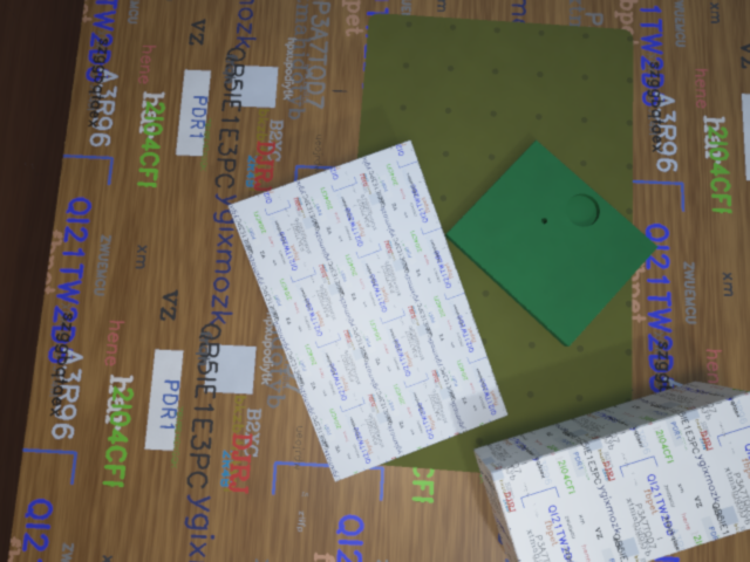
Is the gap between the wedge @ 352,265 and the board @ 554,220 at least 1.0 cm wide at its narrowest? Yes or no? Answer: No.
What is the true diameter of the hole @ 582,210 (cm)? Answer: 2.6 cm.
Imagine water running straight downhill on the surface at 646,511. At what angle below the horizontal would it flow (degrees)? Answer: 0°.
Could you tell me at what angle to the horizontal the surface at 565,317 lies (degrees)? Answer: 0°.
